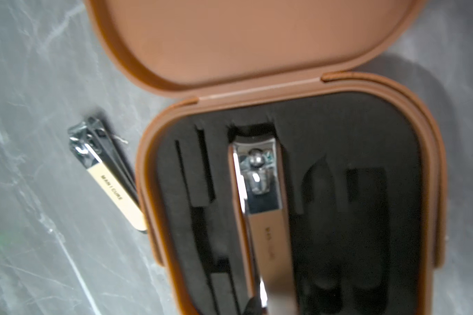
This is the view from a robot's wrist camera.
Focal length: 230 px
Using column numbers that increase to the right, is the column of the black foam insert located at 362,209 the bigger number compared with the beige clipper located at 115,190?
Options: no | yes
yes
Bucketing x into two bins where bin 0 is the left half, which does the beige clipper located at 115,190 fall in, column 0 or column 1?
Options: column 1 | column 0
column 0
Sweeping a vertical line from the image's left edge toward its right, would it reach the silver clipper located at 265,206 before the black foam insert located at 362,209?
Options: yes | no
yes
